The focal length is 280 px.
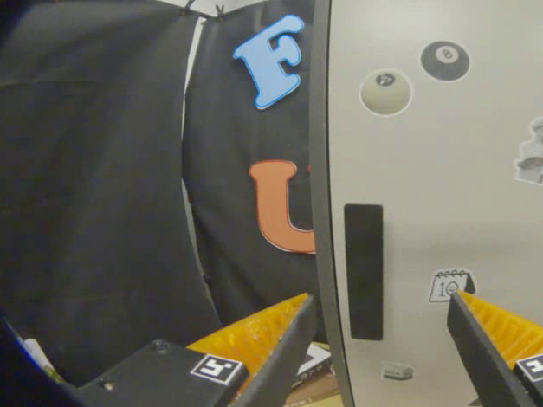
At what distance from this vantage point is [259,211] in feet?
2.712

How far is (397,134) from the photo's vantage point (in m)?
0.211

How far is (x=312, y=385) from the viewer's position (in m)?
0.490

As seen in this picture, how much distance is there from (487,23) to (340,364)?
0.449 meters

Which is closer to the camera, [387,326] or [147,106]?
[387,326]

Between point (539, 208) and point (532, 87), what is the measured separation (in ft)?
0.405

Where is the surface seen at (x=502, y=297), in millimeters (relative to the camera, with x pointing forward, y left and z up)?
(182, -200, -105)

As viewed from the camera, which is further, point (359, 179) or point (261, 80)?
point (261, 80)

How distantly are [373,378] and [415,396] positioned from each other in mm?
67

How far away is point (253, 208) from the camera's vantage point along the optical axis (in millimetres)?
838

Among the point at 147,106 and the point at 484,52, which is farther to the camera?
the point at 147,106

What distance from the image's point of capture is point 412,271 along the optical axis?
0.223m

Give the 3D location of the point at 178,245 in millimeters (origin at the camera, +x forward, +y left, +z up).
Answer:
(917, 322, -156)

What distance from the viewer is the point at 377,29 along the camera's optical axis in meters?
0.201

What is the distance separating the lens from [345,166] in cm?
23.9

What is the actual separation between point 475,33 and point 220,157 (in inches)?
31.65

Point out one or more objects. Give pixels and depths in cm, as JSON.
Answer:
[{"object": "cabinet", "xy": [497, 186], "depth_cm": 17.3}]

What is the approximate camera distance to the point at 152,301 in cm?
82.6
